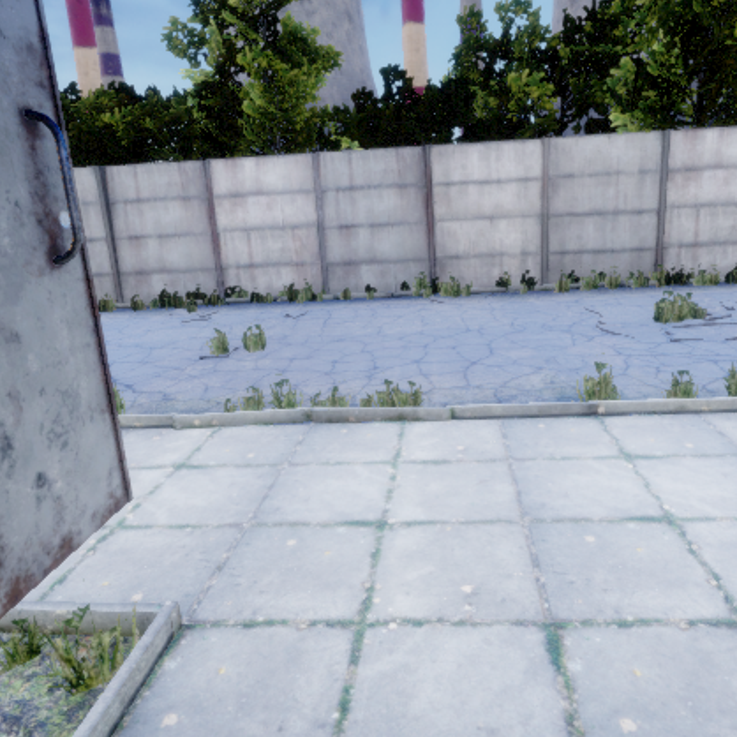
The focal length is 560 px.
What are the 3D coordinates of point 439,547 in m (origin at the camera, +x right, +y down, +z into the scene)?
(0.48, 1.17, 3.74)

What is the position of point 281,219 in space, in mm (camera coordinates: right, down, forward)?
(-2263, -3989, 15035)

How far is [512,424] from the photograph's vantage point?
5672mm

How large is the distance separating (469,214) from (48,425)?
532 inches

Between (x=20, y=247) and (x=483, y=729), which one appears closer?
(x=20, y=247)

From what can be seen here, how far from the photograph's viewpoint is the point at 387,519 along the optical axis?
13.6 feet

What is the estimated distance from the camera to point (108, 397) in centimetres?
201

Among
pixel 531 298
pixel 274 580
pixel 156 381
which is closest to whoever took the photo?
pixel 274 580

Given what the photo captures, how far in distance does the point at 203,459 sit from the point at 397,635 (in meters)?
3.03

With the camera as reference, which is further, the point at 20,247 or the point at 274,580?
the point at 274,580

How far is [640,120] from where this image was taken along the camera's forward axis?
15733 mm

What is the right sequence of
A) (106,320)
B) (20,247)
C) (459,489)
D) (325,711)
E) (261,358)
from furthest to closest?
1. (106,320)
2. (261,358)
3. (459,489)
4. (325,711)
5. (20,247)

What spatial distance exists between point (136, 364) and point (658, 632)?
27.9 ft

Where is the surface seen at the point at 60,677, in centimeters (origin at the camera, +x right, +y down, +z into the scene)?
(-151, 152, 300)

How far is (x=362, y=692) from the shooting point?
8.87 feet

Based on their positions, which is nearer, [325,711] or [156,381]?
[325,711]

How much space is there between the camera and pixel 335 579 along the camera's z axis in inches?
139

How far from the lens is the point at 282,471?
5068mm

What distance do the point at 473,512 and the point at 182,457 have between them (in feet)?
9.55

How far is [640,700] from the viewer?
2.48 meters

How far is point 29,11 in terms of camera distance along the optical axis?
166 cm

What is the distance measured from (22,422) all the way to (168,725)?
176 centimetres

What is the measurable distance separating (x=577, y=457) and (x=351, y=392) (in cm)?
309
